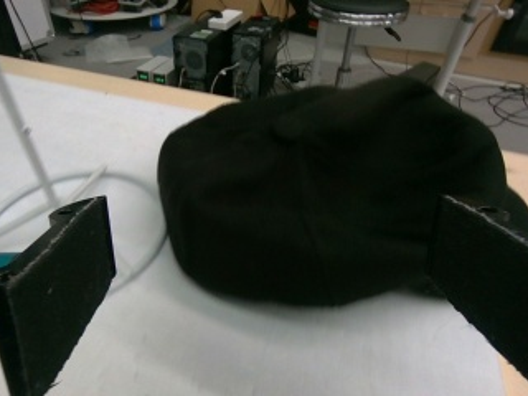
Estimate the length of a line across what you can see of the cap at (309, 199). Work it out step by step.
True size ~ 19.8 cm
Opposite edges: (166, 228), (501, 161)
Apparent size = sqrt((501 - 166)**2 + (228 - 161)**2) = 342 px
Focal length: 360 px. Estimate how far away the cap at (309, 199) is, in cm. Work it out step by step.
Distance = focal length * true size / apparent size = 360 * 19.8 / 342 = 20.8 cm
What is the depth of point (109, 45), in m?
2.457
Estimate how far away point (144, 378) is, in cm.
18.6
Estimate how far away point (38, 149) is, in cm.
34.5
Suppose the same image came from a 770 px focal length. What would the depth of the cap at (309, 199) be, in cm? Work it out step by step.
Distance = focal length * true size / apparent size = 770 * 19.8 / 342 = 44.6 cm
